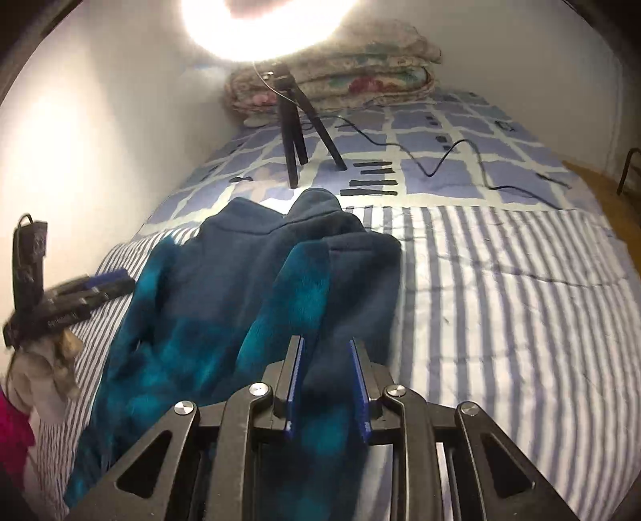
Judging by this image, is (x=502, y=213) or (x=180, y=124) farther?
(x=180, y=124)

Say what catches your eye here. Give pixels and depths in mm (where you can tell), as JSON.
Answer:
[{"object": "garment", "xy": [248, 280], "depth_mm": 233}, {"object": "black cable", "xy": [442, 160]}]

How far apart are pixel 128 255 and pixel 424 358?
52.9 cm

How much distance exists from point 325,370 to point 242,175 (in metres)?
0.47

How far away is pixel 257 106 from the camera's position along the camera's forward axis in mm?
709

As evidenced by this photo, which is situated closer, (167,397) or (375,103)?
(167,397)

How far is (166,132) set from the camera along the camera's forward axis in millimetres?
535

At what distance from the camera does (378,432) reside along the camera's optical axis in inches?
2.58

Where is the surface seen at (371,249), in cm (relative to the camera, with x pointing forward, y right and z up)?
(20.1, 4.0, 2.4)

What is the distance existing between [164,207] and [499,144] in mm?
829

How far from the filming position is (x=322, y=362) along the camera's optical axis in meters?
0.15

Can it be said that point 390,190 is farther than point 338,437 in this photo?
Yes

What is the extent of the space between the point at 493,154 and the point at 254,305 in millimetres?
493

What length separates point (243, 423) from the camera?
61 millimetres

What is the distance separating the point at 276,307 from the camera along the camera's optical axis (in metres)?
0.17

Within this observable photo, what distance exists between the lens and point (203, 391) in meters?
0.17

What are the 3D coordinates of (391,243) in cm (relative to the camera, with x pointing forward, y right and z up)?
(20.8, 6.0, 3.0)

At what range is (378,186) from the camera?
0.34m
